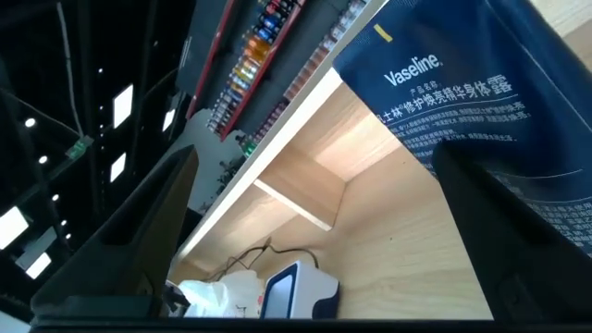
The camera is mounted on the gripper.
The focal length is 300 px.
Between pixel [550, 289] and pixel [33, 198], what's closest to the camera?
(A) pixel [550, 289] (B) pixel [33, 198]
A

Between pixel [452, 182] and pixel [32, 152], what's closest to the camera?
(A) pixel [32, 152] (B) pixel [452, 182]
B

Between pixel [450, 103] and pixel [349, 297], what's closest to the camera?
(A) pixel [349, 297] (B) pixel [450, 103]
B

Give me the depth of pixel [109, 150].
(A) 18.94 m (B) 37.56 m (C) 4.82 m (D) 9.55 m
C

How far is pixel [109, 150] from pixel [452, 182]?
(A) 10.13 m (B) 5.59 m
B

